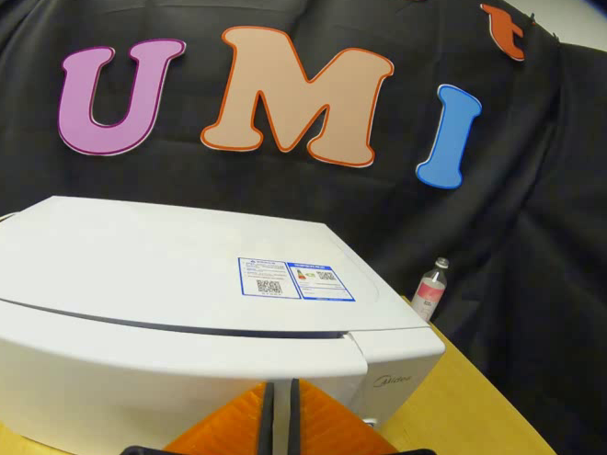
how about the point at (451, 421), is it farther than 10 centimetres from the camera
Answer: yep
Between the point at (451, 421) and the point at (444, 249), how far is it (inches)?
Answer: about 19.6 inches
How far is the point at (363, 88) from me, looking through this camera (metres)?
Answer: about 0.557 metres
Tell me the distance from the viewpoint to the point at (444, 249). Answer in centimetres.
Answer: about 71.2 centimetres
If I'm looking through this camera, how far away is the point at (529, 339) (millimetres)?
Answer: about 619 millimetres
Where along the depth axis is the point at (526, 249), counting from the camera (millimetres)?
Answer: about 689 millimetres
